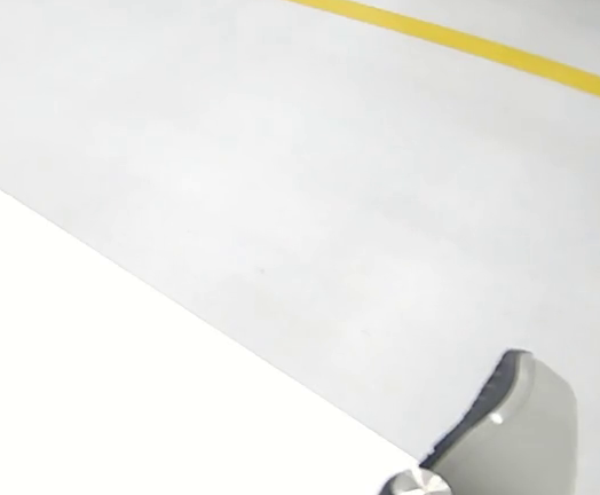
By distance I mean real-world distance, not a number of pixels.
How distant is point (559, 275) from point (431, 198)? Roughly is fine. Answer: About 1 foot.
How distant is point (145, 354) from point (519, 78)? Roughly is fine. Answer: About 5 feet.
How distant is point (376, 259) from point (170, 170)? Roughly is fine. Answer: About 2 feet.
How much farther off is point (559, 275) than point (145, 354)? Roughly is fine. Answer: About 3 feet.
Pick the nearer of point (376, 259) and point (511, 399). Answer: Point (511, 399).
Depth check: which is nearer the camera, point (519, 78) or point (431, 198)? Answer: Point (431, 198).
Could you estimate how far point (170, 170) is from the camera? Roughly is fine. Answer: About 5 feet.
